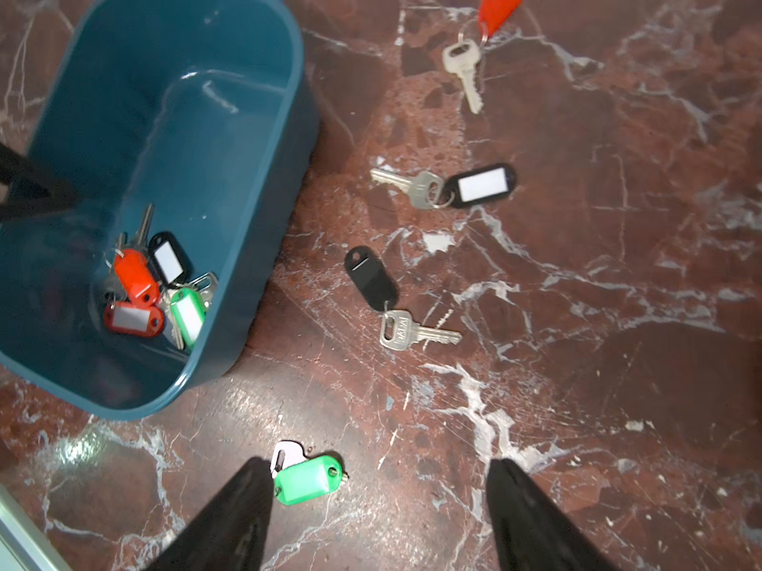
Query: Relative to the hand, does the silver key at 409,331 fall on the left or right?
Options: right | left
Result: right
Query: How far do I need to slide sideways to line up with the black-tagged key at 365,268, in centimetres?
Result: 1.1 centimetres left
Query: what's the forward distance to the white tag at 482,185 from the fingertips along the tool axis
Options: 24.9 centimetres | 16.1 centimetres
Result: 16.1 centimetres
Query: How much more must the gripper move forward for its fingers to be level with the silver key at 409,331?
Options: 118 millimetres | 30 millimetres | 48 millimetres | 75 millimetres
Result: 118 millimetres
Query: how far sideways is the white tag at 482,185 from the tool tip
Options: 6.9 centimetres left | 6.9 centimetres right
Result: 6.9 centimetres right
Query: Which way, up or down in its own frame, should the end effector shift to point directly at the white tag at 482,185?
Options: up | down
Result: up
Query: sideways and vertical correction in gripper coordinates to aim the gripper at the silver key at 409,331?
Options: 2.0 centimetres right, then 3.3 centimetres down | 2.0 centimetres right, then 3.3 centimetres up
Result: 2.0 centimetres right, then 3.3 centimetres down
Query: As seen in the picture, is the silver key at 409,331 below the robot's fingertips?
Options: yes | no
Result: no
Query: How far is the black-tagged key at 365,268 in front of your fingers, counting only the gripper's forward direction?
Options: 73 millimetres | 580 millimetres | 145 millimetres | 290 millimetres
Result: 145 millimetres
